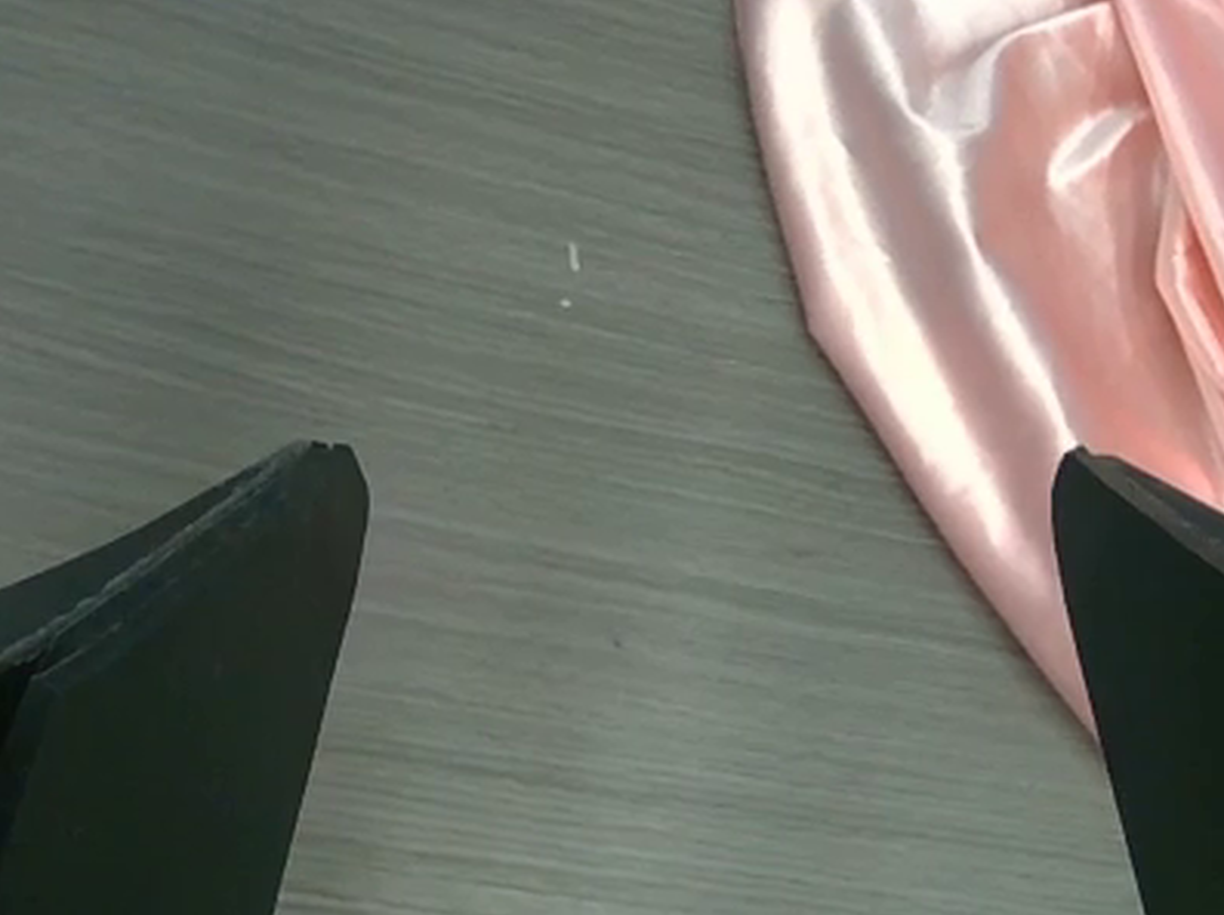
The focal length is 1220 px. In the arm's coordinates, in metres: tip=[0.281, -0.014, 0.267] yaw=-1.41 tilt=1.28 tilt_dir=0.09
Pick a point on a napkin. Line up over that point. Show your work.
Napkin: pixel (1133, 207)
Going straight down, the gripper lands at: (506, 694)
Offset right in the image ≈ 0.239 m
Offset up in the image ≈ 0.198 m
Image right, in the arm's axes = (cos(yaw), sin(yaw)) = (cos(-1.41), sin(-1.41)) = (0.160, -0.987)
Image up, in the arm's axes = (-sin(yaw), cos(yaw)) = (0.987, 0.160)
Move = offset right * image right + offset up * image up = 0.239 * (0.160, -0.987) + 0.198 * (0.987, 0.160) = (0.234, -0.204) m
New position = tip + move = (0.281, -0.014) + (0.234, -0.204) = (0.515, -0.218) m
Length of the move = sqrt(0.234^2 + (-0.204)^2) = 0.310 m
Lined up before the move (within 0.02 m)? 0.310 >= 0.02, so no
